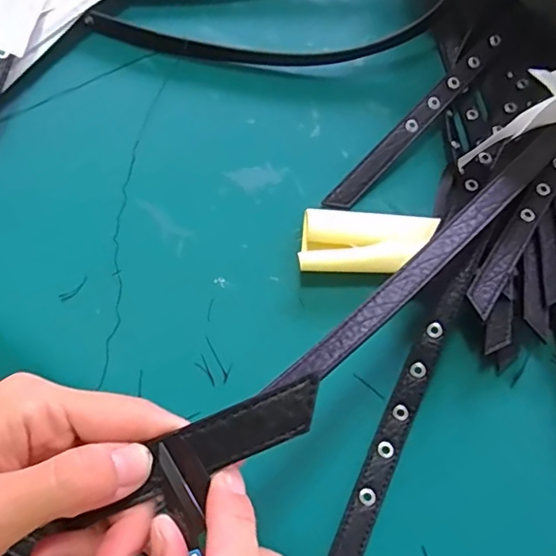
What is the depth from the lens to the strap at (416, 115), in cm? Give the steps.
Edge pixels: (501, 34), (330, 208)
True size across the line of sight ≈ 20.0 cm
Size in pixels = √((501 − 330)² + (208 − 34)²) = 244 px
Focal length ≈ 550 px
Distance from the camera = focal length × true size ÷ size in pixels = 550 × 20.0 ÷ 244 = 45.1 cm
